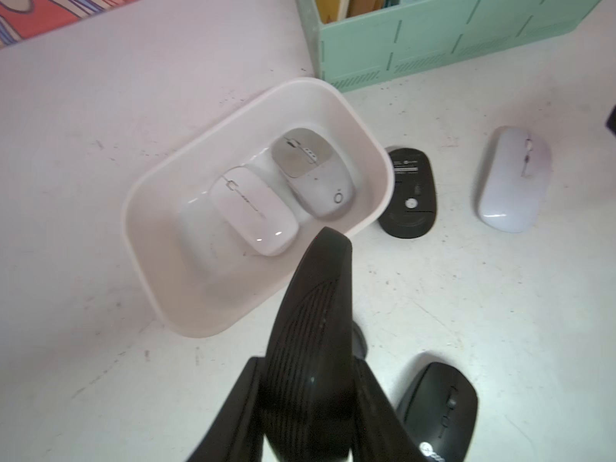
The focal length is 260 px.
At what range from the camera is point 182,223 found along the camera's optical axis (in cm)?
30.6

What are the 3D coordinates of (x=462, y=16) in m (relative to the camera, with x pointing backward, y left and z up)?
(-0.261, -0.158, 0.205)

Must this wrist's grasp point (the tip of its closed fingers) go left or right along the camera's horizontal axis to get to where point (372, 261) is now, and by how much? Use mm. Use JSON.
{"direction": "right", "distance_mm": 71}

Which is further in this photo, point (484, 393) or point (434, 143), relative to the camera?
point (434, 143)

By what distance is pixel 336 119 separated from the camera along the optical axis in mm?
276

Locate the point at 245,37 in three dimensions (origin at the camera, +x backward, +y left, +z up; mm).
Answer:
(-356, 87, 254)

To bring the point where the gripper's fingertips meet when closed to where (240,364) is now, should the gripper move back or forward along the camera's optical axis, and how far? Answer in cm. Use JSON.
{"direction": "forward", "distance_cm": 17.3}

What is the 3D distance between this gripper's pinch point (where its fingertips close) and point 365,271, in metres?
0.20

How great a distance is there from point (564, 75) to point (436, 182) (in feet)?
0.68

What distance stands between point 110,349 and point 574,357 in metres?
0.47

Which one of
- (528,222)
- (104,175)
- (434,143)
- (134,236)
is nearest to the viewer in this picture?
(134,236)

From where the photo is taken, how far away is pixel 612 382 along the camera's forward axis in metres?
0.25

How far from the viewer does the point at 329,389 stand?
7.1 centimetres

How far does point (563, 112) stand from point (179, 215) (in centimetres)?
46.7

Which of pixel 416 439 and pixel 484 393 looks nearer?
pixel 416 439

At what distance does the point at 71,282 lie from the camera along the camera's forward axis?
0.983 ft

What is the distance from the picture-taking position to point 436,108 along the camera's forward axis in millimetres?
313

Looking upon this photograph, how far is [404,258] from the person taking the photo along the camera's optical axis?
0.28 m

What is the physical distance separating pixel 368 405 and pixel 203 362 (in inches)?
9.90

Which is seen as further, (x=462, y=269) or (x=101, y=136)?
(x=101, y=136)

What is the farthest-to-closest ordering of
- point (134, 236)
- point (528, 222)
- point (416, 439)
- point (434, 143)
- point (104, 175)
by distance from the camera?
point (104, 175)
point (434, 143)
point (528, 222)
point (134, 236)
point (416, 439)

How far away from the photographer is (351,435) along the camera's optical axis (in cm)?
7.7

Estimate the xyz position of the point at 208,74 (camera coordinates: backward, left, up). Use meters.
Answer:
(-0.348, 0.135, 0.200)

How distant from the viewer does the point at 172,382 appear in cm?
27.0

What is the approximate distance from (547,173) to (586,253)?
0.286 ft

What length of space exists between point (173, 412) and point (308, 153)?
28.6 centimetres

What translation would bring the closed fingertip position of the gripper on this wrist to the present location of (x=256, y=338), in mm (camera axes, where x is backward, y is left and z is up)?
(-177, 53, -56)
